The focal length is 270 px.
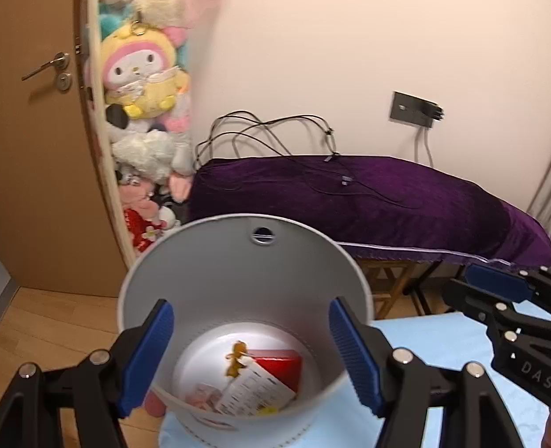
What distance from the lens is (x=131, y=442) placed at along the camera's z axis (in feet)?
1.870

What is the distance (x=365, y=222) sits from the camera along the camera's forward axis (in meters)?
0.616

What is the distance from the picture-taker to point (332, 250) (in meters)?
0.273

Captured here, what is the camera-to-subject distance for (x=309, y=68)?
0.654 meters

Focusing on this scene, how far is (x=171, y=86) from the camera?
18.80 inches

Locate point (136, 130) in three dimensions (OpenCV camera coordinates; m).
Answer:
(-0.287, -0.200, 0.489)

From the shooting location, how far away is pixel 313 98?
27.74 inches

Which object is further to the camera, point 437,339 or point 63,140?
point 63,140

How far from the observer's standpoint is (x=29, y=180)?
0.634 meters

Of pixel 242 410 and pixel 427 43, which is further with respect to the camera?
pixel 427 43

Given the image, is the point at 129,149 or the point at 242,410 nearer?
the point at 242,410

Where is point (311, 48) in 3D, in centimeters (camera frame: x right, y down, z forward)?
(10.7, -47.6, 62.0)

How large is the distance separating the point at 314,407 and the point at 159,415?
82.0 cm

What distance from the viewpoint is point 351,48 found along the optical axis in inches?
24.34

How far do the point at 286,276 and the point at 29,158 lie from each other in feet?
2.935

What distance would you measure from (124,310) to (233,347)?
0.940 feet

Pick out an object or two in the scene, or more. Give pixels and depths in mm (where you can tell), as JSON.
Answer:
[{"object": "wooden door", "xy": [14, 123]}, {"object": "purple velvet-covered bench", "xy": [402, 198], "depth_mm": 648}, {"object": "red box", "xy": [284, 368], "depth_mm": 399}, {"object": "printed white paper packet", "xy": [253, 397], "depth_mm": 356}, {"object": "small brown scrap", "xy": [234, 357], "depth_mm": 418}, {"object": "round grey plastic waste bin", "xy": [244, 282], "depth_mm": 372}]

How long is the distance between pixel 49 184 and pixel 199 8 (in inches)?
28.03
